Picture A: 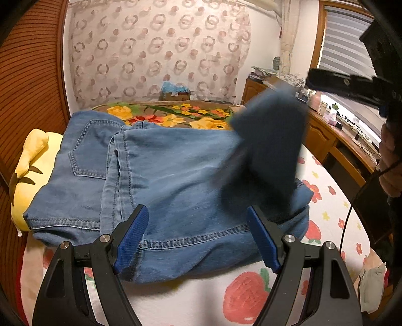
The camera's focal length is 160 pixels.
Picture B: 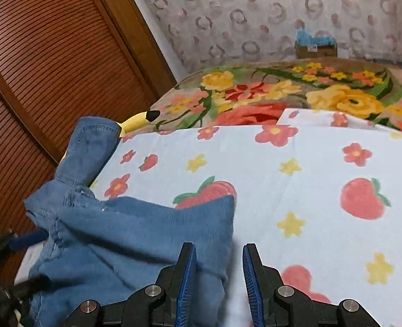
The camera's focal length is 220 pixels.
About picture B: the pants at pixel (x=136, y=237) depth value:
18 centimetres
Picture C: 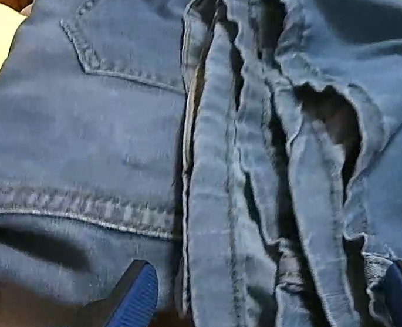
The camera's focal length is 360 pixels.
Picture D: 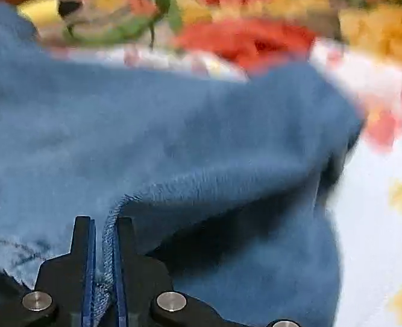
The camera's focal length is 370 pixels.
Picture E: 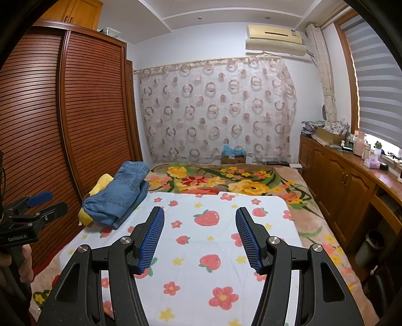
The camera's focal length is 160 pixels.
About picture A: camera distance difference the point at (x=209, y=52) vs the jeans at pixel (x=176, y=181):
123 centimetres
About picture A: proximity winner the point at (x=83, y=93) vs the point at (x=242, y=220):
The point at (x=242, y=220)
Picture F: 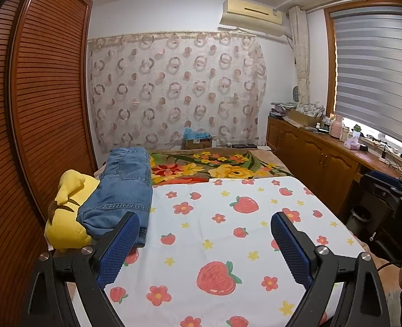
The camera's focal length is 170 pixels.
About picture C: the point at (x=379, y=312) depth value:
9 centimetres
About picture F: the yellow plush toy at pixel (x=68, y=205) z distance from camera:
48 centimetres
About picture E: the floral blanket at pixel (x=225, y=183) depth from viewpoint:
122 centimetres
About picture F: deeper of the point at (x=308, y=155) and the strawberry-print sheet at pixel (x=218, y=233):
The point at (x=308, y=155)
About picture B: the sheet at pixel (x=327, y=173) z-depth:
18 centimetres
